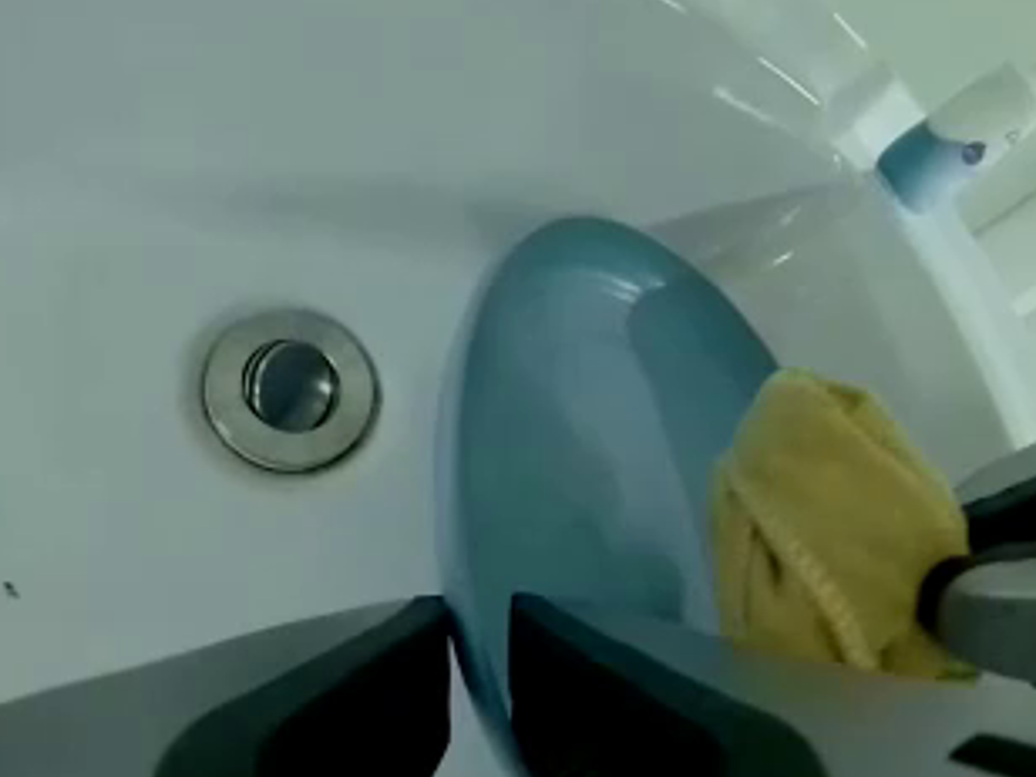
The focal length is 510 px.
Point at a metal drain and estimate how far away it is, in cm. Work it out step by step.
Pixel: (287, 385)
Endpoints: (203, 391), (378, 391)
Size in pixels = 378 - 203 = 175 px
Real size: about 6.2 cm
Depth = focal length * real size / size in pixels = 510 * 6.2 / 175 = 18.1 cm
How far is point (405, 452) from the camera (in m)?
0.184
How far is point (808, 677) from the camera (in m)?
0.059
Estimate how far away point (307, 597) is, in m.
0.148
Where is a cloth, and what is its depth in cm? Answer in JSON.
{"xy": [835, 523], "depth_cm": 11.2}
